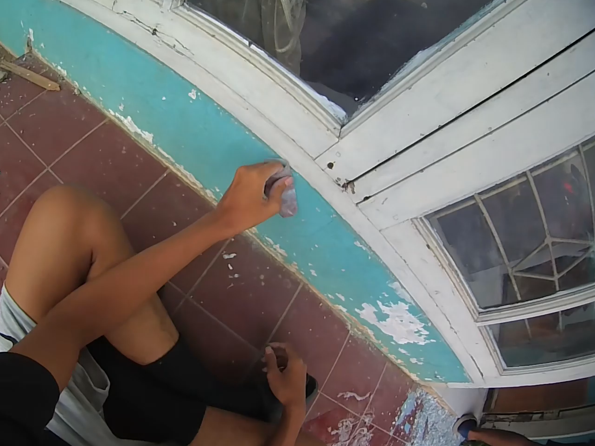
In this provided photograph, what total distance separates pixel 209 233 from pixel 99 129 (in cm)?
40.4

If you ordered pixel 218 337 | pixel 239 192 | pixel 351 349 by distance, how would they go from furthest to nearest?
pixel 351 349 > pixel 218 337 > pixel 239 192

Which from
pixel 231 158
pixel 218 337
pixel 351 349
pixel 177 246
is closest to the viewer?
pixel 177 246

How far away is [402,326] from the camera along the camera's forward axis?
0.60m

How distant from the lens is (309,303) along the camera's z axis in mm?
661

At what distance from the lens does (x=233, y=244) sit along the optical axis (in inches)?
23.48

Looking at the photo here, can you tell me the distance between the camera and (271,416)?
429 millimetres

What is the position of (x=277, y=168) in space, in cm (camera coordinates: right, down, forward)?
(-2.7, -8.0, 41.0)

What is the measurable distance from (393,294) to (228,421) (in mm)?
383

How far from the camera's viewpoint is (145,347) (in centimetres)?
32.2

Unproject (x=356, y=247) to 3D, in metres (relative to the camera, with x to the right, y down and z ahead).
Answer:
(0.105, 0.041, 0.493)

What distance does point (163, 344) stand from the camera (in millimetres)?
344

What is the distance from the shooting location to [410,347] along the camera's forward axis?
66.1cm

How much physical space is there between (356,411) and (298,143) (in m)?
0.70

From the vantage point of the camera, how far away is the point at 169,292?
488mm

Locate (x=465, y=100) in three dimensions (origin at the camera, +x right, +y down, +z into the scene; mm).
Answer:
(182, -125, 239)

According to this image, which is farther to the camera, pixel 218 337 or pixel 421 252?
pixel 218 337

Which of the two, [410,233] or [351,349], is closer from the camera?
[410,233]

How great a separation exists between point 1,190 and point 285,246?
2.038 feet

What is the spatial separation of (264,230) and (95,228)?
0.35 meters

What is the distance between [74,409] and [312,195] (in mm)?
470

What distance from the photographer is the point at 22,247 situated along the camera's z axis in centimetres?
22.0

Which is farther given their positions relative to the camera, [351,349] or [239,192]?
[351,349]
